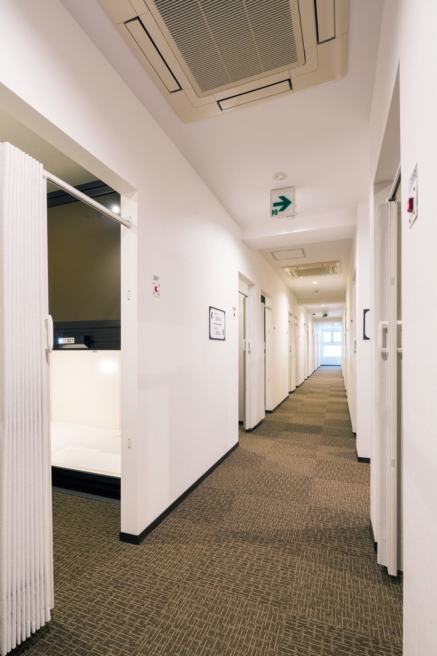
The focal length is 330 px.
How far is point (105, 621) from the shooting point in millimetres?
1597

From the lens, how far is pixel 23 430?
1453 millimetres

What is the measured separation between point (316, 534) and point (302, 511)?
0.33 meters

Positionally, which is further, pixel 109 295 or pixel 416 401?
pixel 109 295

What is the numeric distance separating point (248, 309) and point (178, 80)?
140 inches

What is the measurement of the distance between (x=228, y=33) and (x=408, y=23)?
106 centimetres

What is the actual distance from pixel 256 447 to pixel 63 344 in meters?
2.72

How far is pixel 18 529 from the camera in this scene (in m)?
1.41

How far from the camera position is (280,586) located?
72.3 inches

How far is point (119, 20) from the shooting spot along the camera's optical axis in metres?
1.71

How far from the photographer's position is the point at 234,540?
2.27 m

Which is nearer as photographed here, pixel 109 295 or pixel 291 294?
pixel 109 295

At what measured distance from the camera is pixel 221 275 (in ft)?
12.8

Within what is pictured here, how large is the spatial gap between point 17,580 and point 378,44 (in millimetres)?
3183

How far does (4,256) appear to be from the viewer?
1.37 m

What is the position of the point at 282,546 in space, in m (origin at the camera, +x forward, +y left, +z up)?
(2.21, -0.43, -1.45)

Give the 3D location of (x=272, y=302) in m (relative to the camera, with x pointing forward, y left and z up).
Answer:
(6.87, -1.12, 0.52)

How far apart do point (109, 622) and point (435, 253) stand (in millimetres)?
2067

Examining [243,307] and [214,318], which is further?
[243,307]

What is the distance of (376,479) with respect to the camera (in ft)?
6.83

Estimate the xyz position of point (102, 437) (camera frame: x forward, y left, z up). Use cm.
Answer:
(346, 121, -115)

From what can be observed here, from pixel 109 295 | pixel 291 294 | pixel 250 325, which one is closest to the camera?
pixel 109 295

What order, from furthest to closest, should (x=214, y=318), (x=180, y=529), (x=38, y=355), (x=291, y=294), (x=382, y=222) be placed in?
(x=291, y=294) > (x=214, y=318) > (x=180, y=529) > (x=382, y=222) > (x=38, y=355)
